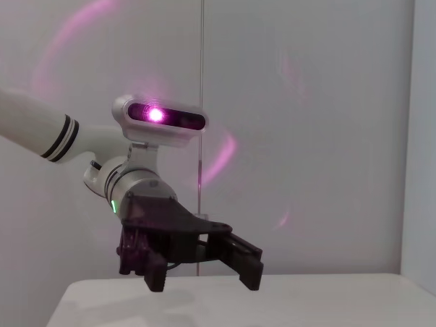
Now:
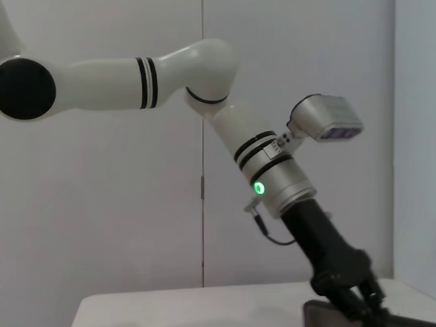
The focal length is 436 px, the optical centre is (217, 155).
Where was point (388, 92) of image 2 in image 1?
[404, 76]
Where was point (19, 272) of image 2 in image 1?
[4, 255]
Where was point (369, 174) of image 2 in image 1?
[379, 165]
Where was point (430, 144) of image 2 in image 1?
out of view
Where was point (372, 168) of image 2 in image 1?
[382, 158]
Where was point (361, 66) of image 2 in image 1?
[375, 47]
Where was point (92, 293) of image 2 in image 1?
[80, 279]
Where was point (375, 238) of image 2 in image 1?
[382, 232]
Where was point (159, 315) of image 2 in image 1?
[144, 308]
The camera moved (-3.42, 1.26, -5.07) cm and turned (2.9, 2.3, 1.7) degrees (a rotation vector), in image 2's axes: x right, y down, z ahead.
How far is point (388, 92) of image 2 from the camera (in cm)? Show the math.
In image 1: (404, 76)
Lens distortion: small
With the camera's turn undone = (404, 76) rotated by (-2.9, -2.3, -1.7) degrees = (380, 95)
Shift in x = 380 - 388 = -8 px, too small to triangulate
Depth by eye: about 85.5 cm
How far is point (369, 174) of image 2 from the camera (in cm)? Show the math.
In image 1: (379, 165)
Lens distortion: small
With the camera's turn undone = (379, 165) rotated by (-2.9, -2.3, -1.7) degrees = (360, 182)
Shift in x = 360 - 369 = -9 px, too small to triangulate
Depth by eye: about 85.7 cm
